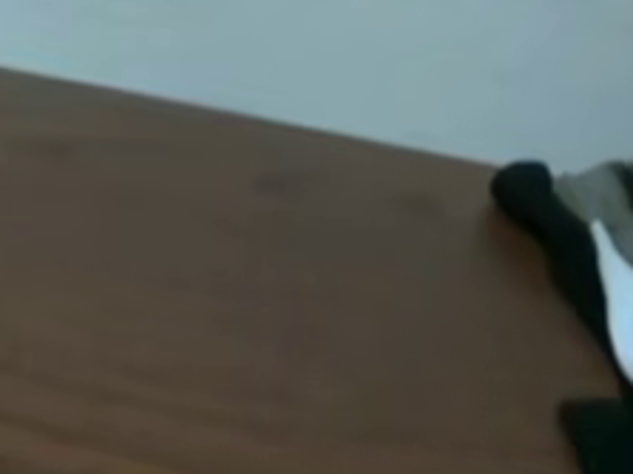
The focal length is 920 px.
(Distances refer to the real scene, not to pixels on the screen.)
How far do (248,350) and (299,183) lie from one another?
0.17 meters

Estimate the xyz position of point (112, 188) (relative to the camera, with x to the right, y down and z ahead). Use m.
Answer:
(-0.111, -0.026, 0.489)

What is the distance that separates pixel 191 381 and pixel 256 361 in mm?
34

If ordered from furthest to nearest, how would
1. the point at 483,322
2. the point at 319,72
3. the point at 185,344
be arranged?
the point at 319,72 > the point at 483,322 > the point at 185,344

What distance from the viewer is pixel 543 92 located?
22.95 inches

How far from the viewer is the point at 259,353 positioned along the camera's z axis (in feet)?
1.31

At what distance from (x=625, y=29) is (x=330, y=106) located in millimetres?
178

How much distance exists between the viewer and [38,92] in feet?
1.86

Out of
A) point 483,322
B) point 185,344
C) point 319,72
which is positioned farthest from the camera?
point 319,72

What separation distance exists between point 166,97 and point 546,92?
0.780ft

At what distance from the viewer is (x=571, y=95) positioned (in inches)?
22.99

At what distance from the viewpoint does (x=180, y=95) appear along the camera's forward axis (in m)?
0.59

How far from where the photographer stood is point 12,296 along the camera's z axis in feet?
1.27

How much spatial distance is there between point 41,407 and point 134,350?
5.2 centimetres

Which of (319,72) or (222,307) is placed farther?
(319,72)

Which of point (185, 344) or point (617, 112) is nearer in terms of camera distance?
point (185, 344)

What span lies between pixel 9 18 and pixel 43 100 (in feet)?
0.19

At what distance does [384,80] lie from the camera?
0.58 m

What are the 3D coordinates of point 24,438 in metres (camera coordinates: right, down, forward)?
(-0.106, 0.073, 0.323)

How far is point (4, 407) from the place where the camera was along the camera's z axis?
1.095 ft

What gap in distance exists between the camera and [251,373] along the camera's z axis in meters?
0.39

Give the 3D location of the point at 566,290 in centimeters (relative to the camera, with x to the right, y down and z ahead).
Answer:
(12.9, 2.8, 50.4)
